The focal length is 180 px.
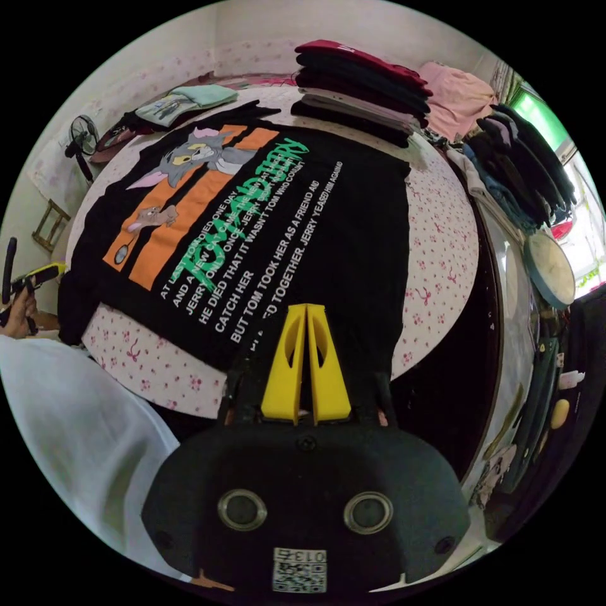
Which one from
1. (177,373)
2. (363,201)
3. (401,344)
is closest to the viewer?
(177,373)

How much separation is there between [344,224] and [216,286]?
20.2 cm

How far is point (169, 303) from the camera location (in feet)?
0.640

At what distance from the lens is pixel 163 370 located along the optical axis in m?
0.179

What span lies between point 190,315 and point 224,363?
0.074 m

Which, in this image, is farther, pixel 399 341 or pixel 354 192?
pixel 354 192

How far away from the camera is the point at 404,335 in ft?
0.731

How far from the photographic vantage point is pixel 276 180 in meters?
0.257

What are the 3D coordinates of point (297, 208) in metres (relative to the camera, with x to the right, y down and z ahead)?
(-0.010, -0.149, 0.245)

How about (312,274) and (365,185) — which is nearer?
(312,274)

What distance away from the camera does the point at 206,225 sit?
0.741 ft

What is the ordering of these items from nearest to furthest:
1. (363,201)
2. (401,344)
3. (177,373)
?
(177,373)
(401,344)
(363,201)

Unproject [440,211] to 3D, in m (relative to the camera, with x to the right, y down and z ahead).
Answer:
(0.317, -0.219, 0.300)

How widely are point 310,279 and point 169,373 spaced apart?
0.221 m

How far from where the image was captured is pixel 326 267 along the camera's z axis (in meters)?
0.227

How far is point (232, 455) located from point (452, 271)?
39.4 centimetres

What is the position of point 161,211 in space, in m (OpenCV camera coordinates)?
(-0.254, -0.170, 0.226)

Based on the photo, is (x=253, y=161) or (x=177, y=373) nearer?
(x=177, y=373)

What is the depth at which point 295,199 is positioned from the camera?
9.77 inches

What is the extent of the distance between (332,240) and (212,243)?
0.171 m

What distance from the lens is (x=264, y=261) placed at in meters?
0.222

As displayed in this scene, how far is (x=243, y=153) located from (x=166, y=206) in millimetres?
188

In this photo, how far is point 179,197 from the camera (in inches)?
9.24
